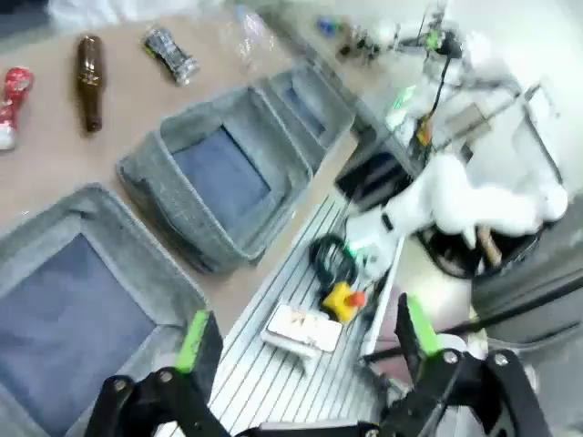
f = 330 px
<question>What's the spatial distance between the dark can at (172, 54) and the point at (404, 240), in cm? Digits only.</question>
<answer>96.6</answer>
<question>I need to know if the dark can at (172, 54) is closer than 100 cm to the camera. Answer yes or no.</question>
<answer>yes</answer>
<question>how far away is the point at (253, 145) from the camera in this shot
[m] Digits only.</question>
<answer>0.628</answer>
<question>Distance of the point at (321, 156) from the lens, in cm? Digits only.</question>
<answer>70.2</answer>
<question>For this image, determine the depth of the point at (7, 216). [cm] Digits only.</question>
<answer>29.6</answer>
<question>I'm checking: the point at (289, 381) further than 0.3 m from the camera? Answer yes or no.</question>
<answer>yes</answer>
